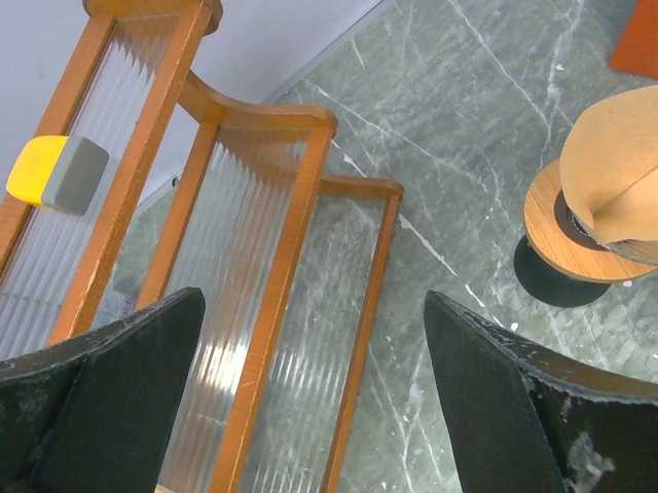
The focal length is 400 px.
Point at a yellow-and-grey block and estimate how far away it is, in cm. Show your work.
Location: (57, 175)
Edges: (42, 206), (72, 136)
Size in the image = √((72 − 42)² + (206 − 136)²) = 76 px
Real size ≈ 4.3 cm
Distance = focal length × real size / size in the image = 400 × 4.3 / 76 = 22.6 cm
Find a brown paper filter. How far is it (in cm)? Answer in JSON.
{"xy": [617, 165], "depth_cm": 24.3}
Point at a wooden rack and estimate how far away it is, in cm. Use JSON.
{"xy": [279, 236], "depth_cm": 34.7}
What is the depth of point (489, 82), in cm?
49.9
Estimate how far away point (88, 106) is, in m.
0.27
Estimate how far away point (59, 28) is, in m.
0.42
